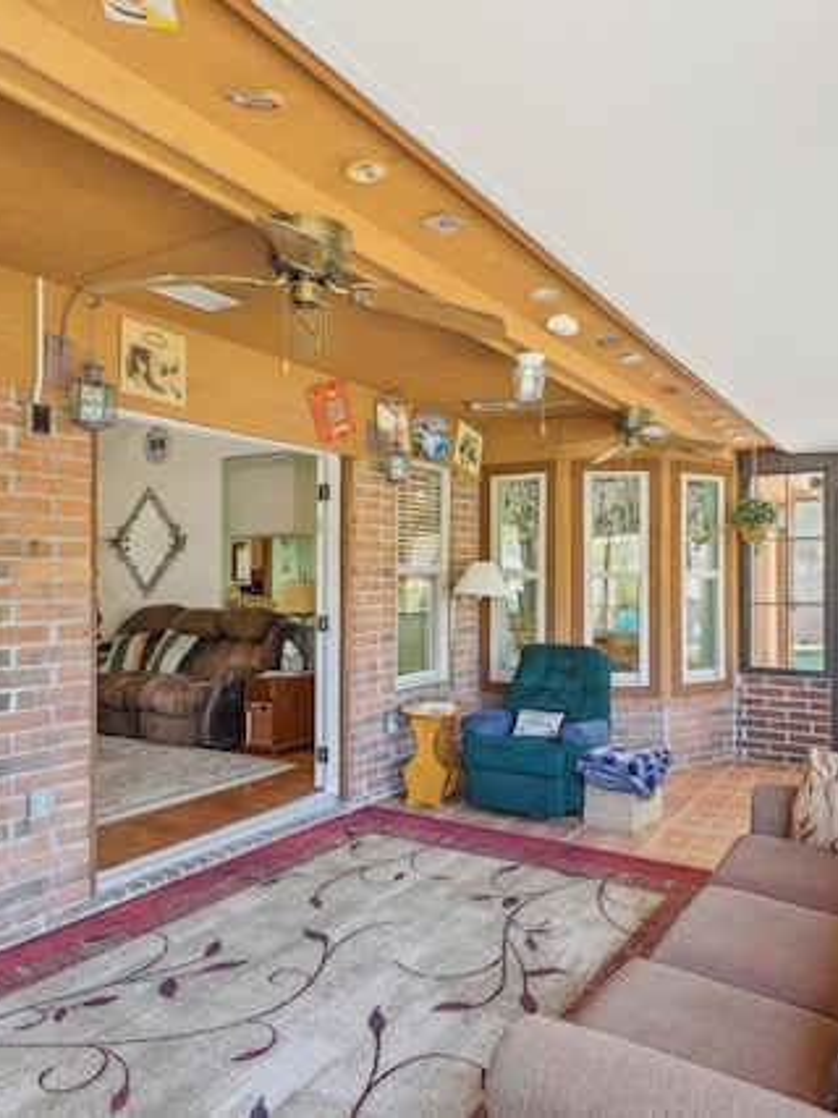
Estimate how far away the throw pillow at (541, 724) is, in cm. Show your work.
Edges: (514, 721), (563, 725)
Real size: about 28.6 cm
Size in the image = sqrt((563 - 514)^2 + (725 - 721)^2) = 49 px
Focal length: about 770 px
Distance = focal length * real size / size in the image = 770 * 28.6 / 49 = 449.4 cm
